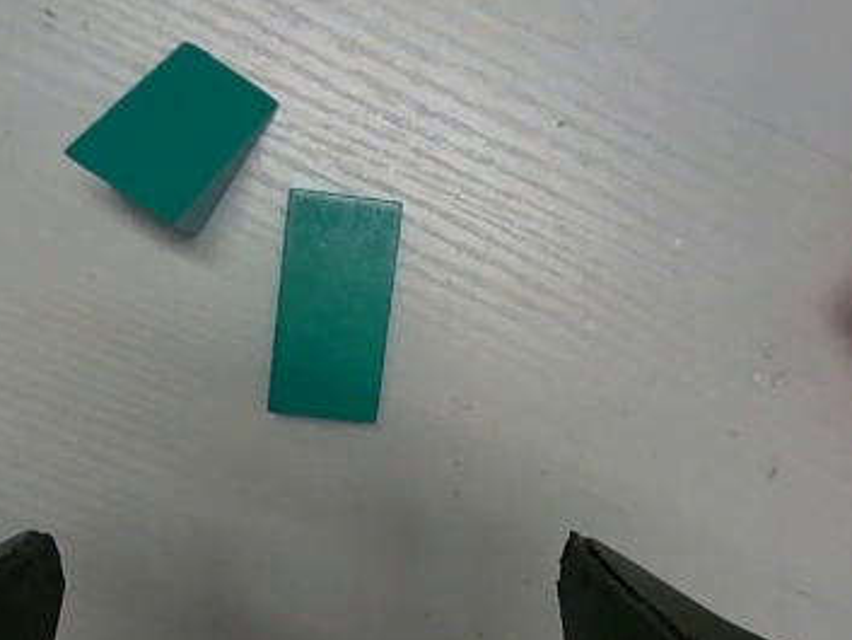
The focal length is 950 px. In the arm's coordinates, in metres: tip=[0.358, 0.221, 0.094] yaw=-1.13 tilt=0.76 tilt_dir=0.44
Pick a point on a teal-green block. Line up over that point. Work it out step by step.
Teal-green block: at (167, 148)
Where the gripper would land: (321, 482)
Offset right in the picture ≈ -0.031 m
Offset up in the picture ≈ 0.072 m
Picture right, in the arm's axes = (cos(yaw), sin(yaw)) = (cos(-1.13), sin(-1.13)) = (0.427, -0.904)
Picture up, in the arm's axes = (-sin(yaw), cos(yaw)) = (0.904, 0.427)
Move = offset right × picture right + offset up × picture up = -0.031 × (0.427, -0.904) + 0.072 × (0.904, 0.427) = (0.052, 0.059) m
Target = tip + move = (0.358, 0.221) + (0.052, 0.059) = (0.410, 0.280) m
Distance to move = √(0.052² + 0.059²) = 0.079 m
Lined up already (within 0.02 m)? 0.079 ≥ 0.02, so no
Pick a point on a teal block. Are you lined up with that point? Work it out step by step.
Teal block: at (339, 235)
Where the gripper would land: (321, 482)
Offset right in the picture ≈ 0.004 m
Offset up in the picture ≈ 0.057 m
Picture right, in the arm's axes = (cos(yaw), sin(yaw)) = (cos(-1.13), sin(-1.13)) = (0.427, -0.904)
Picture up, in the arm's axes = (-sin(yaw), cos(yaw)) = (0.904, 0.427)
Move = offset right × picture right + offset up × picture up = 0.004 × (0.427, -0.904) + 0.057 × (0.904, 0.427) = (0.053, 0.021) m
Target = tip + move = (0.358, 0.221) + (0.053, 0.021) = (0.411, 0.242) m
Distance to move = √(0.053² + 0.021²) = 0.057 m
Lined up (within 0.02 m)? 0.057 ≥ 0.02, so no
